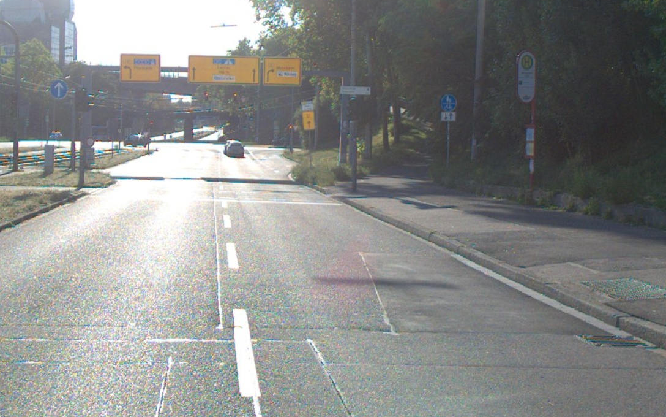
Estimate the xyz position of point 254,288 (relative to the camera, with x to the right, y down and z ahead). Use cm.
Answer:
(-82, 80, 1046)

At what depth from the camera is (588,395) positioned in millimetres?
6443

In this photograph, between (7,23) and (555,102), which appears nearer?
(555,102)

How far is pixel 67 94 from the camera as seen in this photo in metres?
31.8

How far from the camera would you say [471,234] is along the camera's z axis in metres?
16.3

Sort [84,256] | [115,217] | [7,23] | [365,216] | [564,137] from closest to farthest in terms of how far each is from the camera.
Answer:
[84,256] → [115,217] → [365,216] → [564,137] → [7,23]

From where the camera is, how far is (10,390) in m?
6.04

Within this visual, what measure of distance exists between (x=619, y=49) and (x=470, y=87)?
18.2 m

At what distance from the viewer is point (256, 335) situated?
7976 millimetres

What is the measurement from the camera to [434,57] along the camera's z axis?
39.4 m

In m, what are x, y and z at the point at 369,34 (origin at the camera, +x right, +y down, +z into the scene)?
(2.44, -11.02, 65.61)

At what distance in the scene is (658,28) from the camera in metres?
21.3

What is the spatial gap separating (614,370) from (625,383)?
441 mm

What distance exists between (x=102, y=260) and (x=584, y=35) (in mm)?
16230

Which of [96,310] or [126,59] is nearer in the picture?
[96,310]

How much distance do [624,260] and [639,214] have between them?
5.52 meters

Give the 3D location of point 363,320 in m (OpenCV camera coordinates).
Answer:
(0.27, 0.94, 8.81)

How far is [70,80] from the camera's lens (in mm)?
31780

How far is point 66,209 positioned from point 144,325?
13.7 metres

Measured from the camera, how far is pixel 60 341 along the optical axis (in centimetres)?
751

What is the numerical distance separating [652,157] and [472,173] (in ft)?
33.0

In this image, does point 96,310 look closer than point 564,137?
Yes

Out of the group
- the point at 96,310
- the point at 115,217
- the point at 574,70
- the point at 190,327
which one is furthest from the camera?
the point at 574,70
